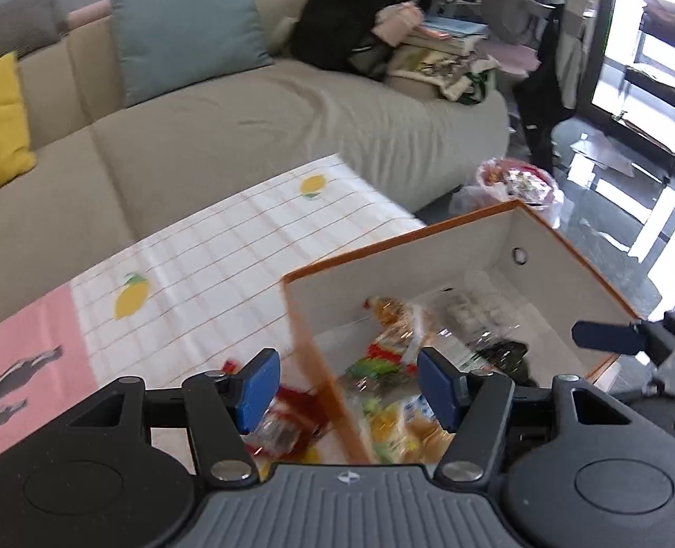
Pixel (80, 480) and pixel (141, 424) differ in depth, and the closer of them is pixel (80, 480).
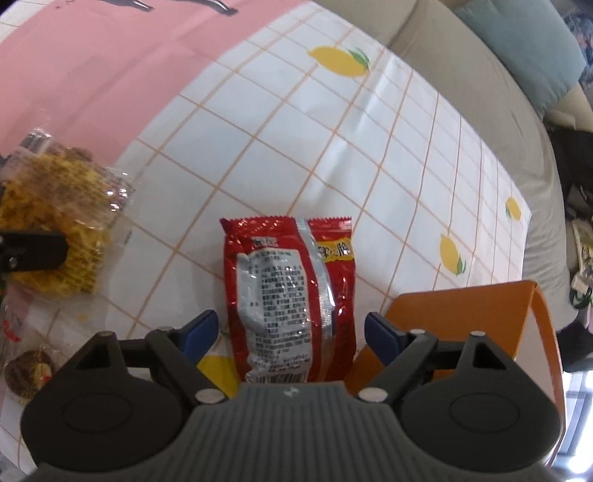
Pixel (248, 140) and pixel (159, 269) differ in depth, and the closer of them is pixel (159, 269).
